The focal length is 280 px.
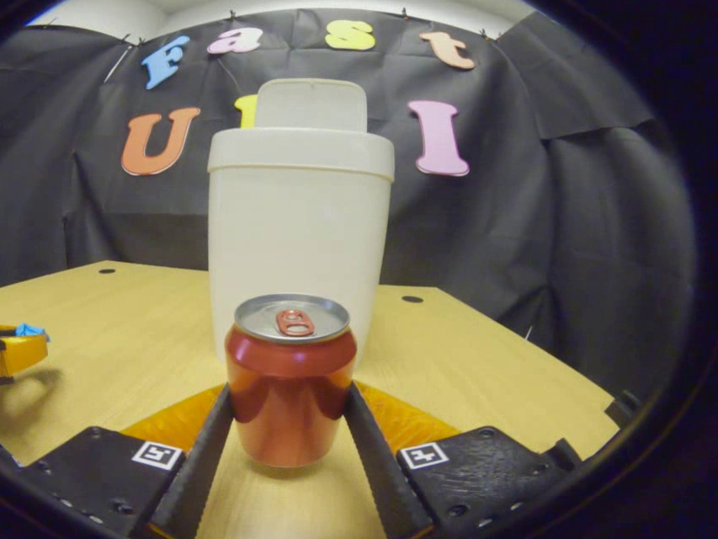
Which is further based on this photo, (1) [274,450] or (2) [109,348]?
(2) [109,348]

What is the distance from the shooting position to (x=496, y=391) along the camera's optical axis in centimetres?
28.2

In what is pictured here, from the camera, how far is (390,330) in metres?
0.470

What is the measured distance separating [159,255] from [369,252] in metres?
0.766

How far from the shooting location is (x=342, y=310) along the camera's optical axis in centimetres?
13.0

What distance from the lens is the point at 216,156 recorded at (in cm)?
22.3

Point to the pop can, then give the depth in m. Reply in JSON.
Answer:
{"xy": [290, 378], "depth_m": 0.097}

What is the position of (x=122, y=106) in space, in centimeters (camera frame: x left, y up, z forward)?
(86.6, 76.6, 54.9)

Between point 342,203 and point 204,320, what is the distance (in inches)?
12.84

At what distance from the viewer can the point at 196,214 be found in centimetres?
68.4

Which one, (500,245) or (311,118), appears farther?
(500,245)

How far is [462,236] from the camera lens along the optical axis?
0.786m

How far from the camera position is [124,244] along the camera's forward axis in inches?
26.00

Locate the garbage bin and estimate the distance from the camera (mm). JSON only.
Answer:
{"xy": [299, 235], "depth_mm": 255}

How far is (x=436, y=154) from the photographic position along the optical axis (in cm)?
71.3

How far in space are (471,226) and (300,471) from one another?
810 millimetres

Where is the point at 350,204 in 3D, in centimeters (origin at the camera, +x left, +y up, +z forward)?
(0.6, 7.2, 25.7)

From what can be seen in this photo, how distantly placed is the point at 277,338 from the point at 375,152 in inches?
9.00

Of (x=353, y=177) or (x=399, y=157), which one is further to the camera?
(x=399, y=157)
